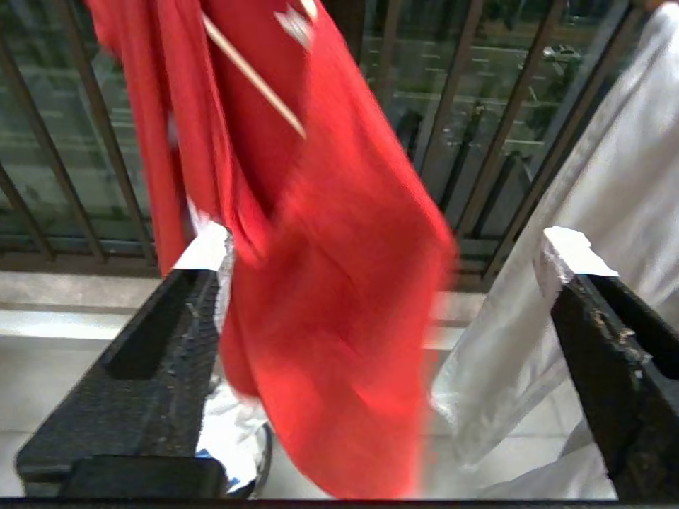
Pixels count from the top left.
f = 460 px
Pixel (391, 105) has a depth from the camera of 87.7 centimetres.
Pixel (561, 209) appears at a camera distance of 55.6 centimetres.
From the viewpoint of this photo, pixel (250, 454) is 91.3 centimetres away.
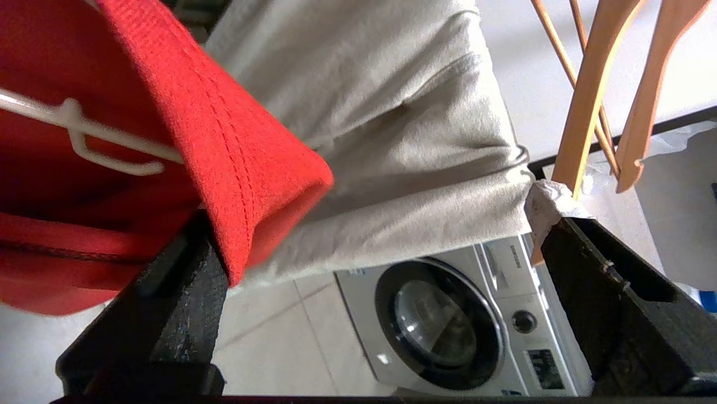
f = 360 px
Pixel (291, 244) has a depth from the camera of 44.3 centimetres.
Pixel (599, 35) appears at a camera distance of 22.6 centimetres.
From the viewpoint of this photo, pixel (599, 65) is 22.4 centimetres away.
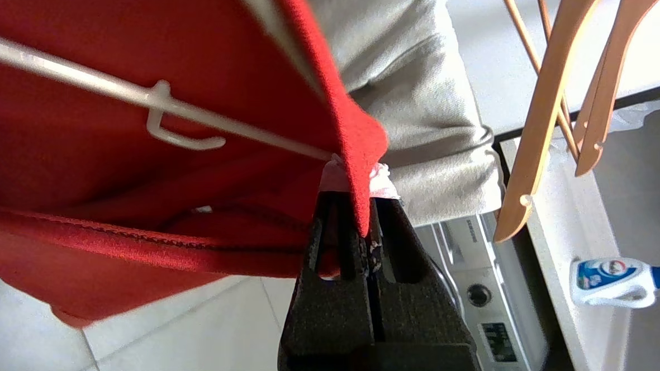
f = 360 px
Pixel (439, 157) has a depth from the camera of 29.7 centimetres.
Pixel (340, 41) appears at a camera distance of 31.5 centimetres.
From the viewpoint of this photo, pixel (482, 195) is 28.2 centimetres away.
